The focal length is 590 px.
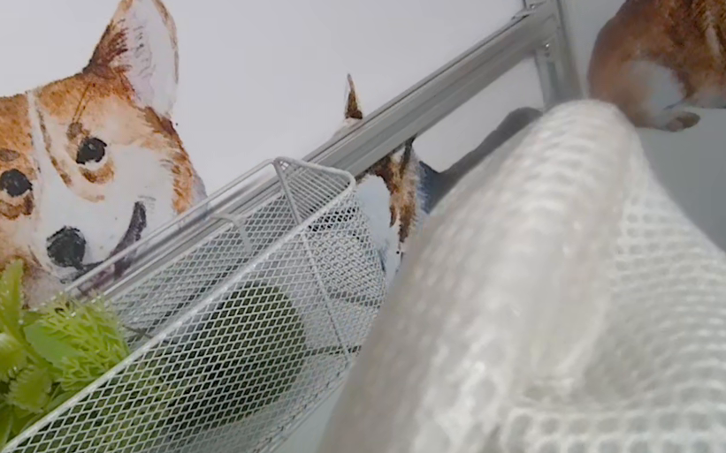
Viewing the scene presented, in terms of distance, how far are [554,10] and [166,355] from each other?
60.8 cm

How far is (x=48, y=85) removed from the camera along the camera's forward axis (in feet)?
1.236

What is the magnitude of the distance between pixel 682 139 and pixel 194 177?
0.551 metres

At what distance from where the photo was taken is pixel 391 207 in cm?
59.8

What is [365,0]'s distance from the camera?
56.6 centimetres

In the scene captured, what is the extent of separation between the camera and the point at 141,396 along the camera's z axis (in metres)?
0.280

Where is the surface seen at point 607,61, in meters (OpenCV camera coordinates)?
(0.275, -0.173, 0.724)

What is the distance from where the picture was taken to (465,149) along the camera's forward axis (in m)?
0.670

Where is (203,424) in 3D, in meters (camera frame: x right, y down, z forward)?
(-0.091, 0.106, 0.323)

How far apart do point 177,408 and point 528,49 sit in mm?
564

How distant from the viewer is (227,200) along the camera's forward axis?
0.465m

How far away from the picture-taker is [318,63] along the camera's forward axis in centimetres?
53.0

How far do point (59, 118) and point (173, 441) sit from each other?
0.215m

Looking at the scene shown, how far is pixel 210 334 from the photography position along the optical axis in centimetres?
30.7

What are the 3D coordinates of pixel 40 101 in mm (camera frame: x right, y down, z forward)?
(-208, -74, 373)

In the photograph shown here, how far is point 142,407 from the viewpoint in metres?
0.281

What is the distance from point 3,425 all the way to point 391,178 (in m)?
0.423
